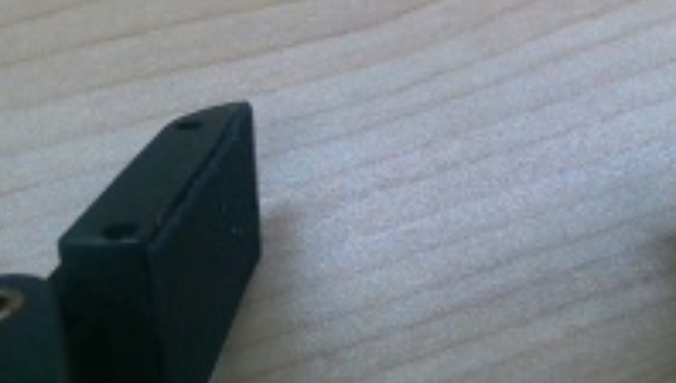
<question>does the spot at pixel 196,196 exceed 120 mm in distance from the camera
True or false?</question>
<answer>false</answer>
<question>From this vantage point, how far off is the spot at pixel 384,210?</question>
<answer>113 mm</answer>
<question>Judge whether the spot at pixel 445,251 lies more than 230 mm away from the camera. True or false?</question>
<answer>false</answer>
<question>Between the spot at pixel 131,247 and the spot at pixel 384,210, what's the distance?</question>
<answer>51 mm</answer>
